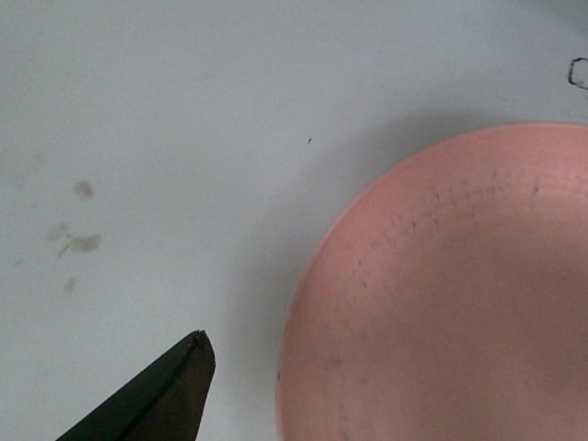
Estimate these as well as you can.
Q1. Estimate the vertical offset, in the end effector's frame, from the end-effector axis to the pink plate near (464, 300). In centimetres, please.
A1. 6.3 cm down

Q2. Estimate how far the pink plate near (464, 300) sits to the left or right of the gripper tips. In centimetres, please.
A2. 3.8 cm to the right

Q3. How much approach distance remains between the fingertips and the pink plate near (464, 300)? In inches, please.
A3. 3.7 in

